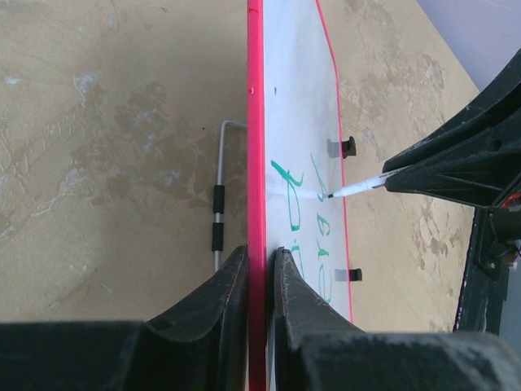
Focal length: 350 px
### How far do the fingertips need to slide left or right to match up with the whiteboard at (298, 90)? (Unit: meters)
Relative to the jaws, the side-to-side position of the whiteboard at (298, 90) is 0.018 m to the right.

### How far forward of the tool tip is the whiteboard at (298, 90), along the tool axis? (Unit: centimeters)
The forward offset of the whiteboard at (298, 90) from the gripper's fingertips along the approach axis is 11.3 cm.

